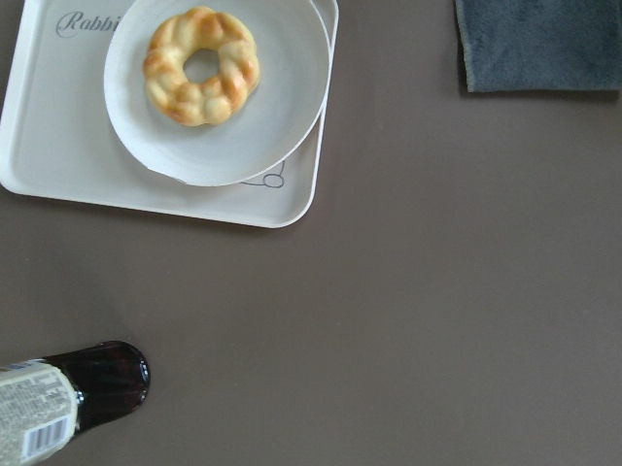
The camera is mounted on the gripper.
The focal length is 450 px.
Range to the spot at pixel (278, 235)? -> In camera coordinates, the spot at pixel (278, 235) has a depth of 15 inches.
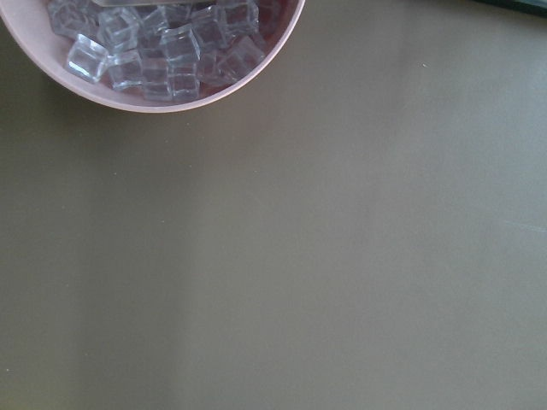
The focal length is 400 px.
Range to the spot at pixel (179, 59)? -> In camera coordinates, the spot at pixel (179, 59) has a depth of 11 inches.
